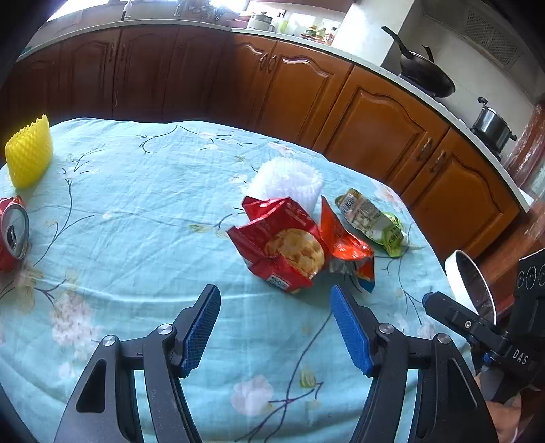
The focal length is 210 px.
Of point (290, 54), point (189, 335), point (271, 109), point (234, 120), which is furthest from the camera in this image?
point (234, 120)

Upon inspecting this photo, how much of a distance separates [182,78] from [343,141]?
3.454ft

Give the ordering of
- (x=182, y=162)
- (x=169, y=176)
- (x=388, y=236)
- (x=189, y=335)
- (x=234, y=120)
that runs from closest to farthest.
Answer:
(x=189, y=335) < (x=169, y=176) < (x=182, y=162) < (x=388, y=236) < (x=234, y=120)

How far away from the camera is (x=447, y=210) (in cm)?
63.8

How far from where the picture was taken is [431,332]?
7.64 inches

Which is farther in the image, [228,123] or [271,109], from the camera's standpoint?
[228,123]

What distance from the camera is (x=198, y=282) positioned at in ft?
0.51

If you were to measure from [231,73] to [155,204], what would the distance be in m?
1.28

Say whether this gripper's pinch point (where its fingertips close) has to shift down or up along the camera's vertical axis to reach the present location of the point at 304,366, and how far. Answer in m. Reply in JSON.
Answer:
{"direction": "down", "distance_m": 0.068}

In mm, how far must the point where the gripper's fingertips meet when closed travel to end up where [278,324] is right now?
44

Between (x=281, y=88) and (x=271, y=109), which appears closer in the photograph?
(x=281, y=88)

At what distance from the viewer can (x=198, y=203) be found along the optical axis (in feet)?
0.68

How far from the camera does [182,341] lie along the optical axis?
0.07 metres

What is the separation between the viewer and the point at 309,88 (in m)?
0.80

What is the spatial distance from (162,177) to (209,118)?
1376 millimetres

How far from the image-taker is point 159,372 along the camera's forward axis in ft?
0.16

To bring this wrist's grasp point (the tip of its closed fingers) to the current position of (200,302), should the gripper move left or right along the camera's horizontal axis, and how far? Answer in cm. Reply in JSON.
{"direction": "left", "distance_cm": 3.7}

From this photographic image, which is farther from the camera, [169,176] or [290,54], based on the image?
[290,54]

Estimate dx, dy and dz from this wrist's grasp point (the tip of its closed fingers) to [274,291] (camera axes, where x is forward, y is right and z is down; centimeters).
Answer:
(4.3, -0.2, 1.4)

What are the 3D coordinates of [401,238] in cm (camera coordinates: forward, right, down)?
(27.5, 18.6, 0.7)

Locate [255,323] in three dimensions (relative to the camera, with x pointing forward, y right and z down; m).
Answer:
(0.150, -0.016, 0.068)

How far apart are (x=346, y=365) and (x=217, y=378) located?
106mm

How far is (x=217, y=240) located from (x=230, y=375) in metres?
0.12

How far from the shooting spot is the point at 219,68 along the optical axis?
104.6 centimetres

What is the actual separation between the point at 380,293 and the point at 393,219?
0.13 m

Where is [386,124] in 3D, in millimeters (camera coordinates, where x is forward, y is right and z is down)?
(668, 436, -431)

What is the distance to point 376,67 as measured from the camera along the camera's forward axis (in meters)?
0.56
